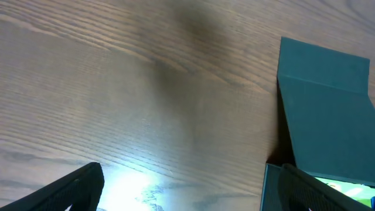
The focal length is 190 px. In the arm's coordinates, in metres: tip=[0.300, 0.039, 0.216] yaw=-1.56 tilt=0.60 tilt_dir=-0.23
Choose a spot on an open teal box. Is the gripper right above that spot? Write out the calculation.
Open teal box: pixel (328, 117)
Going straight down, the gripper lands at: (166, 143)
Error right in the picture ≈ 0.280 m
Error up in the picture ≈ 0.046 m
Picture right, in the arm's axes = (cos(yaw), sin(yaw)) = (cos(-1.56), sin(-1.56)) = (0.011, -1.000)
Picture up, in the arm's axes = (-sin(yaw), cos(yaw)) = (1.000, 0.011)
Move = error right * picture right + error up * picture up = 0.280 * (0.011, -1.000) + 0.046 * (1.000, 0.011) = (0.049, -0.279) m
Target = tip + move = (0.300, 0.039) + (0.049, -0.279) = (0.349, -0.240) m
Length of the move = sqrt(0.049^2 + (-0.279)^2) = 0.283 m
Lined up (within 0.02 m)? 0.283 >= 0.02, so no
